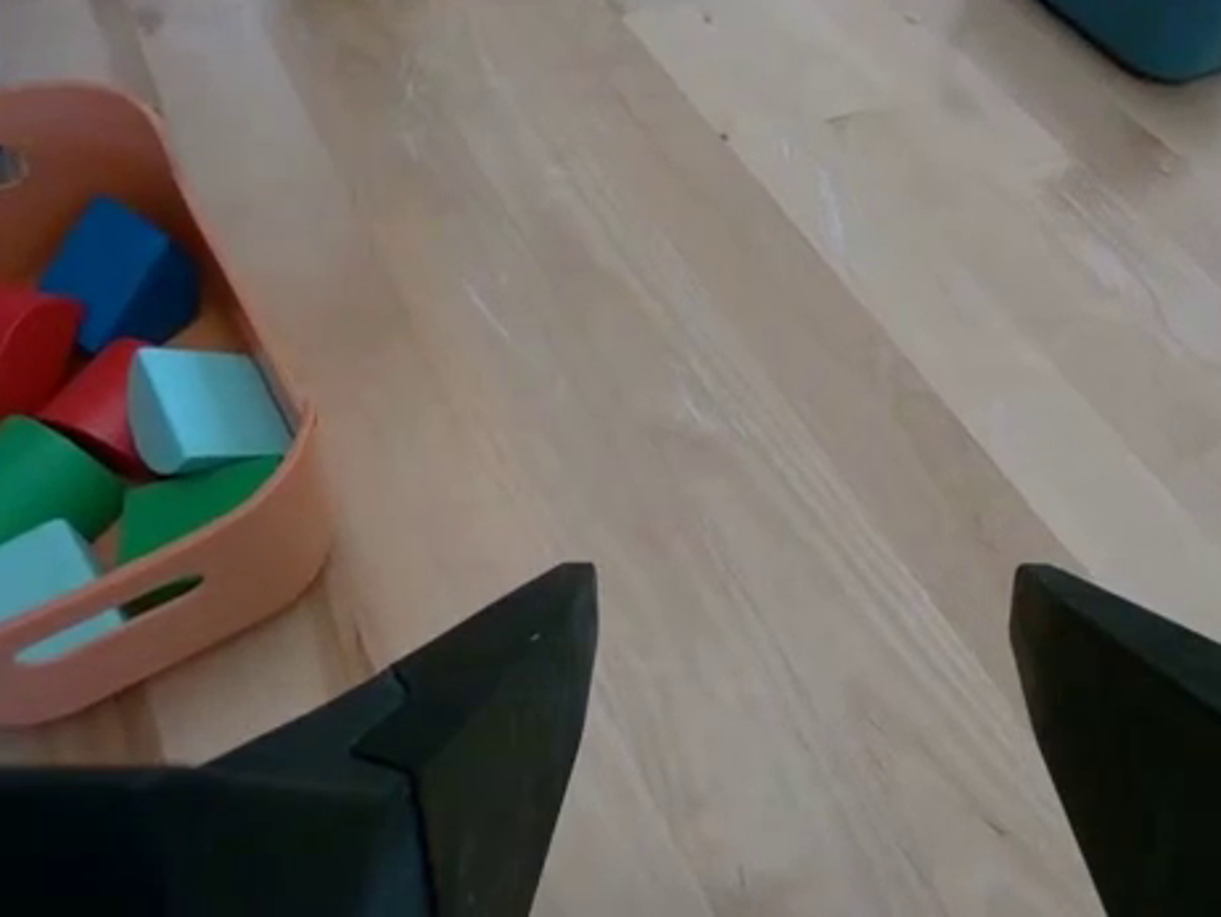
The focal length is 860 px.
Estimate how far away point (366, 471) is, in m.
0.24
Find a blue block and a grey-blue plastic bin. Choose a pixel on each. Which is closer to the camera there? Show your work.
Blue block: pixel (122, 268), depth ~ 23.5 cm
Grey-blue plastic bin: pixel (1180, 30), depth ~ 38.1 cm
Compare the depths: 23.5 < 38.1
Answer: blue block
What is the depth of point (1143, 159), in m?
0.37
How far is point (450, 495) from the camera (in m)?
0.24
